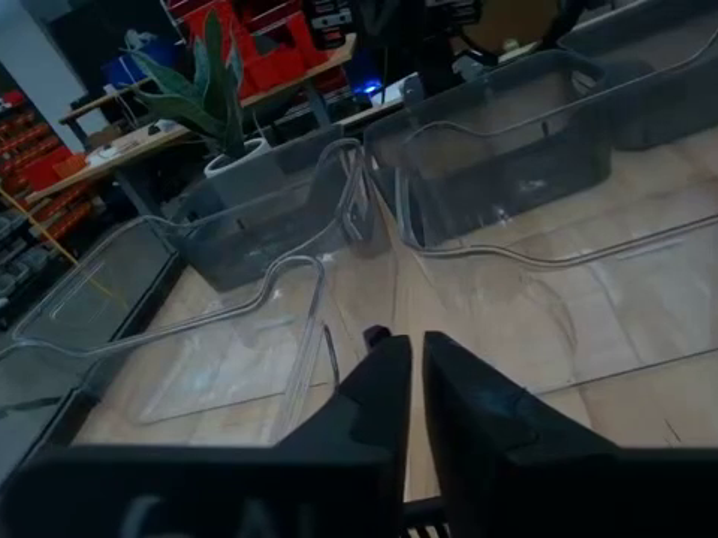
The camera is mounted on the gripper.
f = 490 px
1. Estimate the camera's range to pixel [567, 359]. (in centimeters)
28.6cm.
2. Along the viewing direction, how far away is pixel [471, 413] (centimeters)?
7.0cm.
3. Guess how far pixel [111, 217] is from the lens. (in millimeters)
4224mm.
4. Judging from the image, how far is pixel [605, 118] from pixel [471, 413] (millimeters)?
426mm.
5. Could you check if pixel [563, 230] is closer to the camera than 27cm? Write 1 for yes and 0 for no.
0
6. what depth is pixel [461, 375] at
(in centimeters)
8.1cm.
